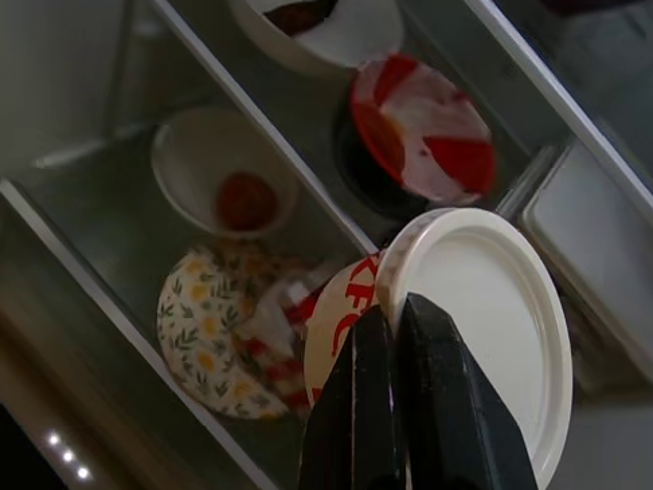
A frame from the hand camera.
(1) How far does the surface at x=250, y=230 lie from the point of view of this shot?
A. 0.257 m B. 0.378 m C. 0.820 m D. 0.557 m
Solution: D
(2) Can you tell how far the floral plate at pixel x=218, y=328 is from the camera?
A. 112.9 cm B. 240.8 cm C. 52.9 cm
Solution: C
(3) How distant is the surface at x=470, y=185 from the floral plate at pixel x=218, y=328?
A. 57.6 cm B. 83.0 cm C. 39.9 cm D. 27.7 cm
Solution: D
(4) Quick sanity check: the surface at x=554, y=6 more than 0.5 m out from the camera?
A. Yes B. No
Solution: B
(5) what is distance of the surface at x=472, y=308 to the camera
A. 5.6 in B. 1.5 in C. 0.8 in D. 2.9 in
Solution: A
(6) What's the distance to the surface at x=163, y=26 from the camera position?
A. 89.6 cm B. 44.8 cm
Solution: B
